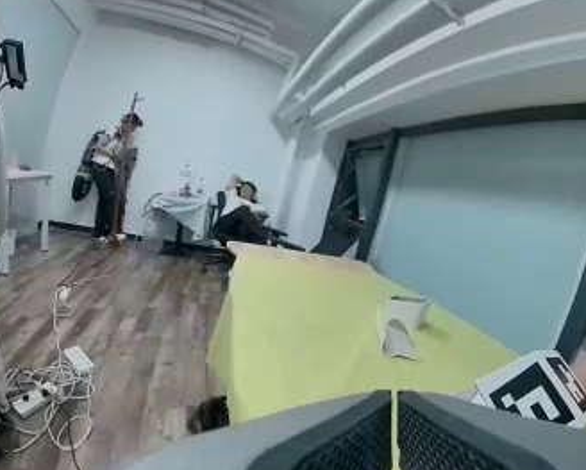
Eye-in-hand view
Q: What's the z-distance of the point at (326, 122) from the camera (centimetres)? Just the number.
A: 314.0
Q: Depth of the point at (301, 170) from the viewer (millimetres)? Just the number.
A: 3545
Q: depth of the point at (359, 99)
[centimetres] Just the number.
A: 227.4
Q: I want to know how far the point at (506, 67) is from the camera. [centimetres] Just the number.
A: 84.9
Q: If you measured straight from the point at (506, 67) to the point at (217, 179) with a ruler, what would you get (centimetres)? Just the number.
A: 333.2
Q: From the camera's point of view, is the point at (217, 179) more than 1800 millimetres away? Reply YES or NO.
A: YES
